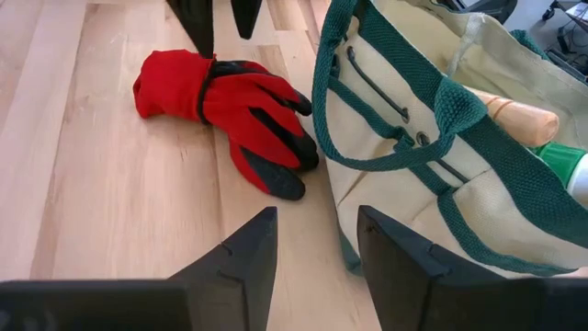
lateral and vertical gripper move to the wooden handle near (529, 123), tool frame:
9.5 centimetres to the right, then 2.8 centimetres up
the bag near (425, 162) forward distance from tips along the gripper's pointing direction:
4.9 centimetres
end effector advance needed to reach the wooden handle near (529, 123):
3.4 centimetres
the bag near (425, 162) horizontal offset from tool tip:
5.9 centimetres to the right
